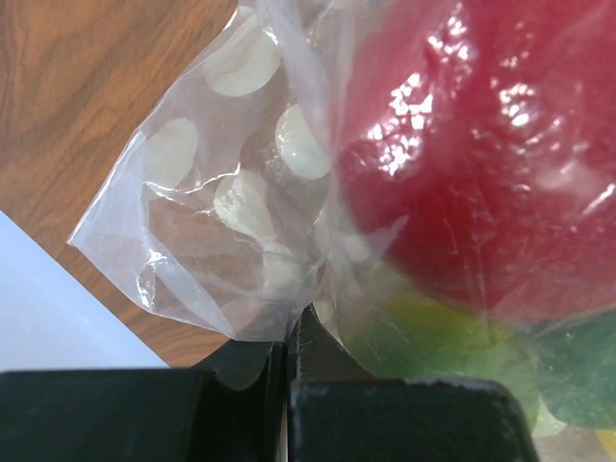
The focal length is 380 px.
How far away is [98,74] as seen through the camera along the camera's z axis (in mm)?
160

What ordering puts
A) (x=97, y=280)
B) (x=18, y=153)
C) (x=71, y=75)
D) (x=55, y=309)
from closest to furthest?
(x=71, y=75), (x=18, y=153), (x=97, y=280), (x=55, y=309)

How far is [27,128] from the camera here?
19.5 cm

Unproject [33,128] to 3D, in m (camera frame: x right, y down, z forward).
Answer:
(-0.147, -0.055, 0.194)

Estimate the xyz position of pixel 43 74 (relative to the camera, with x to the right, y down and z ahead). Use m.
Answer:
(-0.124, -0.073, 0.170)

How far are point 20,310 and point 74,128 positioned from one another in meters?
0.17

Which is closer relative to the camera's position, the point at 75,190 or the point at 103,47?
the point at 103,47

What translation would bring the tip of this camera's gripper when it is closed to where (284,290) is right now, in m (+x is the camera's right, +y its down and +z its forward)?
(-0.006, 0.003, 0.034)

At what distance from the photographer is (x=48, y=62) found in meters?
0.17

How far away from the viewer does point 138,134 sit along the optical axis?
0.560 feet

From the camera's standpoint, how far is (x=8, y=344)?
0.26 m

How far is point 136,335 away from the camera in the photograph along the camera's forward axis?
28.8 centimetres

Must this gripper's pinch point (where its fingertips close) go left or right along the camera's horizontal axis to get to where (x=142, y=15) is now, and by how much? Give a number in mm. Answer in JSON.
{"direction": "left", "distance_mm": 55}

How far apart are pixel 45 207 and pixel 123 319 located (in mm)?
97

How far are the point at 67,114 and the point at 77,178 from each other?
39 mm

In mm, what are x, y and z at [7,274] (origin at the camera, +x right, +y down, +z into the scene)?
(-227, 30, 274)

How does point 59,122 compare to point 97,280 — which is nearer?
point 59,122

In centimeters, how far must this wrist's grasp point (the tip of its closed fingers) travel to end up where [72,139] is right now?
14.1

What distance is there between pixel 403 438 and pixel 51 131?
0.23 metres

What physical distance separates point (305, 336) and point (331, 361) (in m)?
0.02

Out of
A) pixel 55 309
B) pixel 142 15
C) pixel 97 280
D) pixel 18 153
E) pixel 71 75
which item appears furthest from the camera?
pixel 55 309

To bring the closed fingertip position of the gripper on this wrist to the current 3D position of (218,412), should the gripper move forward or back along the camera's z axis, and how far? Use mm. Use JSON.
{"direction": "back", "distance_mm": 106}

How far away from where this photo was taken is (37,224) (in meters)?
0.25

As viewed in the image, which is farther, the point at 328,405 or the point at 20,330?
the point at 20,330

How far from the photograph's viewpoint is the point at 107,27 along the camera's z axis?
0.477 feet

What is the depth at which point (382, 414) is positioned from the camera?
3.2cm

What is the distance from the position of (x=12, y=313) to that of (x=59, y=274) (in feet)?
0.14
